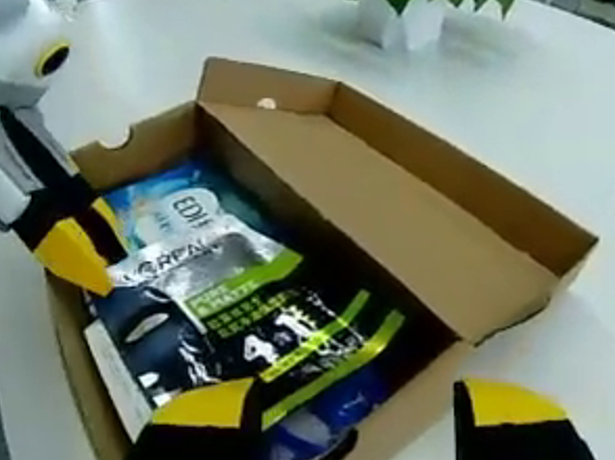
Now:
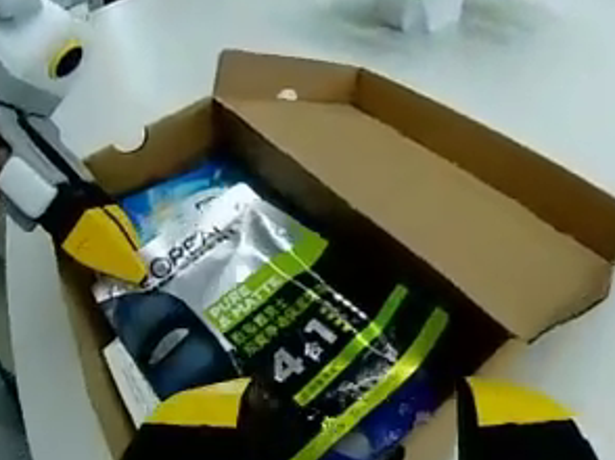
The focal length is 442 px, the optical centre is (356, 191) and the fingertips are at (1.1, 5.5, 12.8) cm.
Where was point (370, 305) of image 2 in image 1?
[337, 305]
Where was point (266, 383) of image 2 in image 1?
[236, 363]
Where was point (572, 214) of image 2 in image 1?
[528, 232]
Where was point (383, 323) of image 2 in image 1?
[347, 321]
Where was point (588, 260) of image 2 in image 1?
[540, 275]
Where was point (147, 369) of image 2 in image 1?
[124, 347]
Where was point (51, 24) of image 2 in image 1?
[38, 27]
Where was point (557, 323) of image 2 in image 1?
[501, 328]
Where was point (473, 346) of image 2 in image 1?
[424, 345]
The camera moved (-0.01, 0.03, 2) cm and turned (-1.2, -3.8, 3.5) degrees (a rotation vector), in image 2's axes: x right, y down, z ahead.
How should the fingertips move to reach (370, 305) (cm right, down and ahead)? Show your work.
In image 1: (337, 305)
Lens distortion: too large to triangulate
Depth by eye ~ 20.2 cm
Right of the camera = (x - centre x) * depth / focal length = (370 - 356) * 20.2 / 442 = 0.6 cm
Down from the camera = (y - centre y) * depth / focal length = (305 - 191) * 20.2 / 442 = 5.2 cm
Offset = (right, down, depth) - fingertips = (0.6, 5.2, 20.2) - (1.1, 5.5, 12.8) = (-0.5, -0.3, 7.4) cm
Is that point where the fingertips would close? no
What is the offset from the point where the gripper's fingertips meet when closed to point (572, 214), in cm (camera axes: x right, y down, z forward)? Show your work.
In image 1: (528, 232)
Lens distortion: too large to triangulate
Depth by eye ~ 28.1 cm
Right of the camera ~ 15.0 cm
Down from the camera ~ 1.6 cm
Offset = (right, down, depth) - fingertips = (15.0, 1.6, 28.1) - (1.1, 5.5, 12.8) = (13.9, -3.9, 15.3) cm
Is that point where the fingertips would close? no
